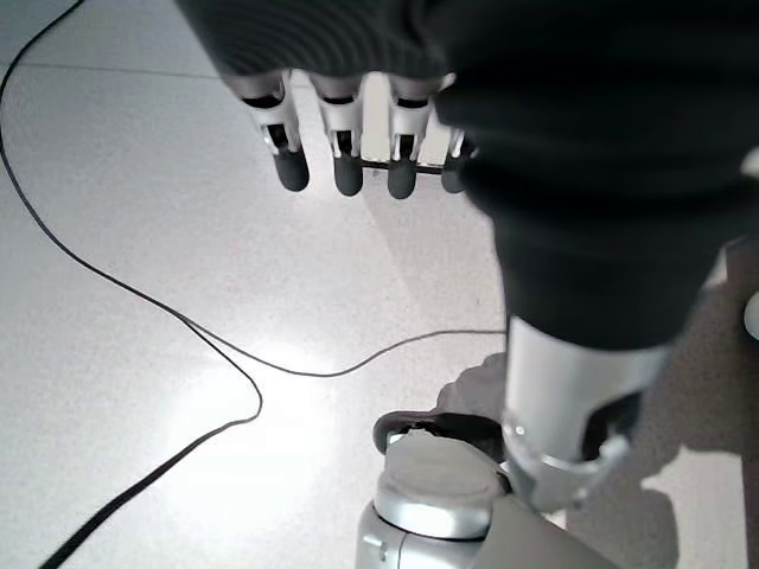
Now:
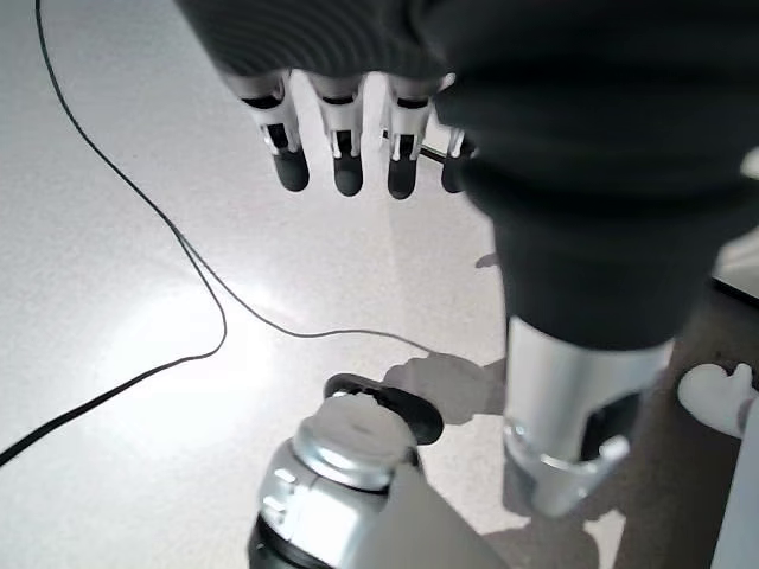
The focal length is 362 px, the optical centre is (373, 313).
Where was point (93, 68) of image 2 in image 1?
[66, 191]
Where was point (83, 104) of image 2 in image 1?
[66, 228]
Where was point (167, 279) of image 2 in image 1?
[188, 370]
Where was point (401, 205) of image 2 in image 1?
[393, 226]
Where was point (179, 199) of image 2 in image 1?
[179, 289]
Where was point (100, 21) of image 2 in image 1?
[61, 147]
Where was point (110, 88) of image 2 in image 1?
[87, 205]
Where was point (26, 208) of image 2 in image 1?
[38, 342]
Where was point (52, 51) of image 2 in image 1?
[25, 188]
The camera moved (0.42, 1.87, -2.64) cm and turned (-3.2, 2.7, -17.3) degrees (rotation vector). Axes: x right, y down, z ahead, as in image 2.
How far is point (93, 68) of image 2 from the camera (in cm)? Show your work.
Same point in image 1: (66, 191)
Lens distortion: small
Without the rotation = (66, 191) rotated by (3.2, -2.7, 17.3) degrees = (84, 67)
Parallax in x = 84 - 93 = -9 px, too small to triangulate
Depth: about 68.2 cm
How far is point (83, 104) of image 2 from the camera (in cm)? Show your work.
Same point in image 1: (66, 228)
Lens distortion: small
Without the rotation = (66, 228) rotated by (3.2, -2.7, 17.3) degrees = (74, 106)
Parallax in x = 74 - 83 = -9 px, too small to triangulate
Depth: about 66.8 cm
